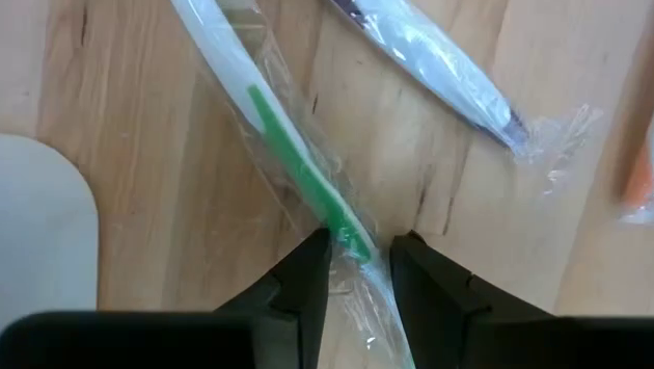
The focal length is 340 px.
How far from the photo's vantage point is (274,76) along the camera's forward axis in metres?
0.083

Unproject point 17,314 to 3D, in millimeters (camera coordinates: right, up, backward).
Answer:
(-84, -35, -91)

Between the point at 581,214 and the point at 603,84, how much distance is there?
3.4cm

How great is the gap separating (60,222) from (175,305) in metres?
0.036

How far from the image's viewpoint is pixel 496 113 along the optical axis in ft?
0.278

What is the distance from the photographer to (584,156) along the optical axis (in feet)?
0.286

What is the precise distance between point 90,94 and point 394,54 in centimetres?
7.5

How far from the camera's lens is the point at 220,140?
85mm

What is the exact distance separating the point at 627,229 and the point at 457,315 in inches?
2.62

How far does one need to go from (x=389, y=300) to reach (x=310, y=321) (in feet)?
0.118

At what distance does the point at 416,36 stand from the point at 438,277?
5.6 cm

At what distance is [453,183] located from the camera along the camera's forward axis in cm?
8.8

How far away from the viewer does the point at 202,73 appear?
0.269ft

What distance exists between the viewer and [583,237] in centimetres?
9.1

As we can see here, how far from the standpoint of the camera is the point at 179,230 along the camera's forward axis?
0.089 meters

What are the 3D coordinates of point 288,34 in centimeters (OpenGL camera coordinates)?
(-0.9, 3.6, -8.1)

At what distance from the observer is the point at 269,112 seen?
8.4 centimetres

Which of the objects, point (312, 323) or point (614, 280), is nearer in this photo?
point (312, 323)

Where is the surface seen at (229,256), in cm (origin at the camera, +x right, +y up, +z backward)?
(-2.6, -1.9, -9.1)
